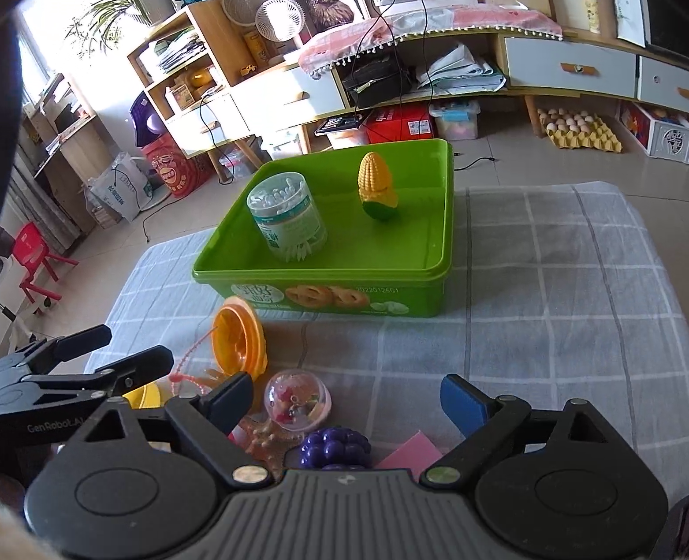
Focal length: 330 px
Comparing how far the point at 339,53 and the point at 246,177 are from the camera, the farther is the point at 246,177.
Seen from the camera, the point at 86,259 lies at a depth of 166.4 cm.
Measured from the camera, the point at 124,65 is 114.6 cm away.
Along the camera's viewing axis, the point at 543,292 is 25.6 cm out.
The z-distance from the camera to the point at 507,171 is 87.4 cm.
